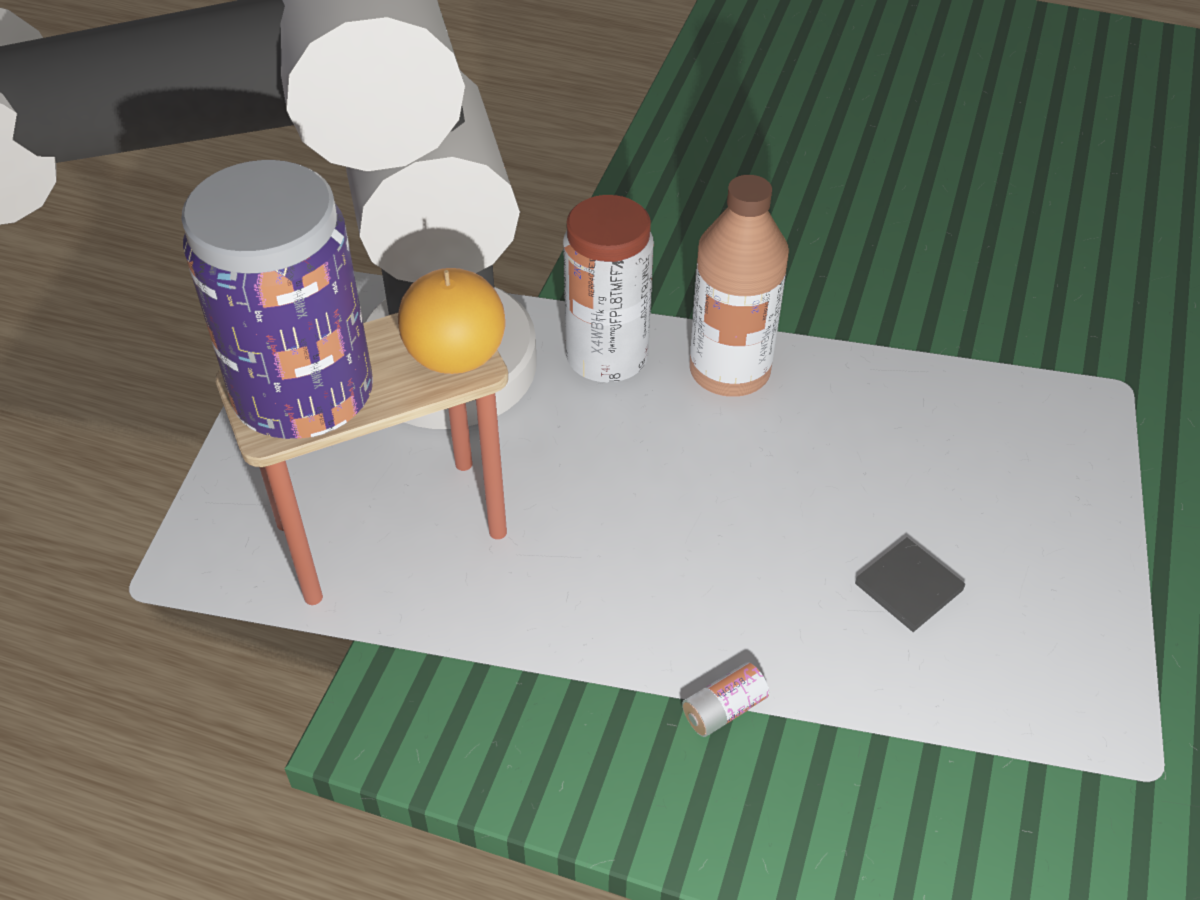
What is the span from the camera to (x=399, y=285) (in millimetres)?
937

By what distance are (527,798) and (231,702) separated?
91.4 centimetres

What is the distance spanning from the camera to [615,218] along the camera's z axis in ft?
3.108

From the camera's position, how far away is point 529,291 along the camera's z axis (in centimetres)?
210.2

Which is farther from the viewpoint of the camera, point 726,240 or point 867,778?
point 726,240

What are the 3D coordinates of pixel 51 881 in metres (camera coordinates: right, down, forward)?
(-0.612, 0.481, 1.474)

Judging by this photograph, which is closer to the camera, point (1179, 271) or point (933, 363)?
point (933, 363)

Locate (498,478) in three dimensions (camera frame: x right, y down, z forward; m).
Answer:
(-0.068, 0.019, 0.886)

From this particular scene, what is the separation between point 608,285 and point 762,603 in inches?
9.89

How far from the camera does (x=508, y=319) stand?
103.1 cm

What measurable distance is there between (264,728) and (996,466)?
98.8cm

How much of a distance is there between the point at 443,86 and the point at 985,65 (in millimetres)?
735

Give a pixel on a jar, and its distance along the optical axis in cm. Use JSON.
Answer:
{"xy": [279, 297], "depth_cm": 69.5}

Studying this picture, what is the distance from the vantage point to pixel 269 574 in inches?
36.05

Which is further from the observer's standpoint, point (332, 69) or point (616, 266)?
point (616, 266)

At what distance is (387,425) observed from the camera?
80.0 centimetres

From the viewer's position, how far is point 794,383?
1035 mm

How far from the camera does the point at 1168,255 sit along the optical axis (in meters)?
1.135
